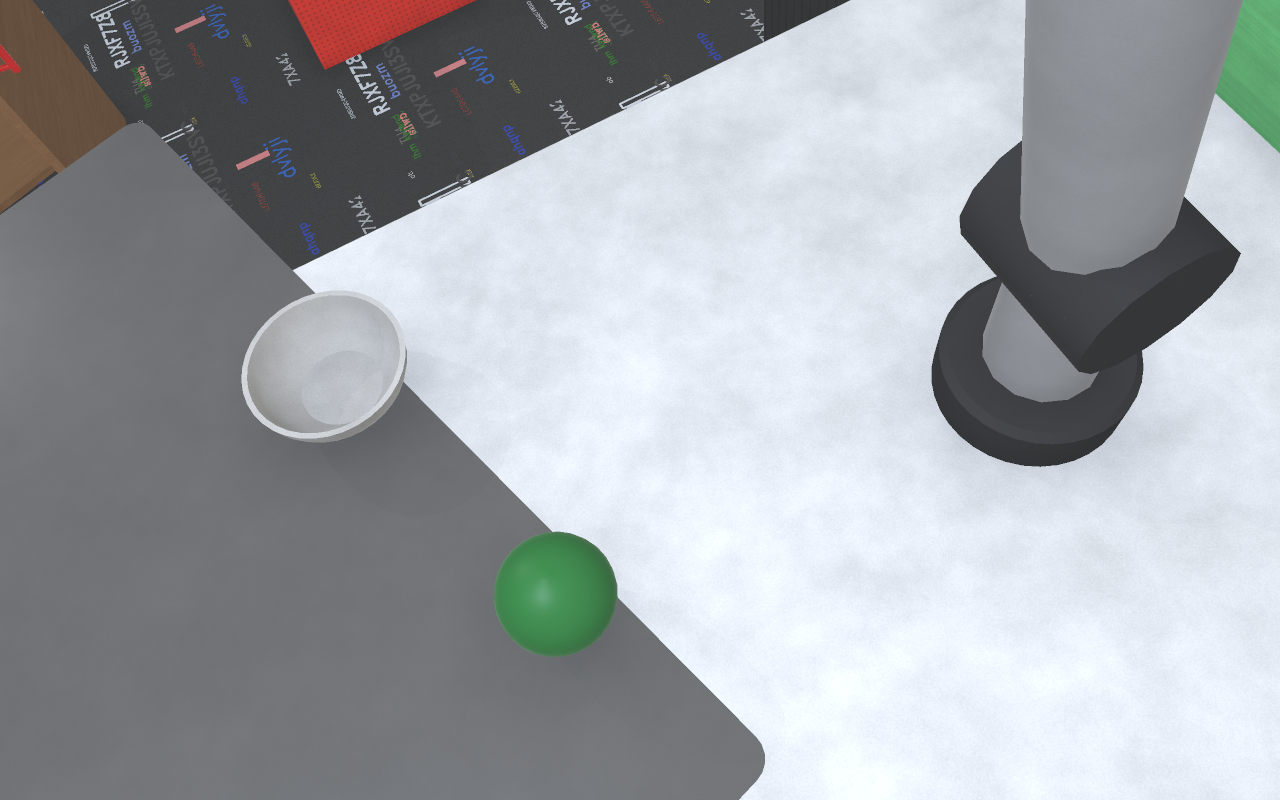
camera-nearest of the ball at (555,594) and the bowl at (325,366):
ball
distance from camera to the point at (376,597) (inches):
21
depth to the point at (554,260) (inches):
24
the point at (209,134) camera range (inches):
77
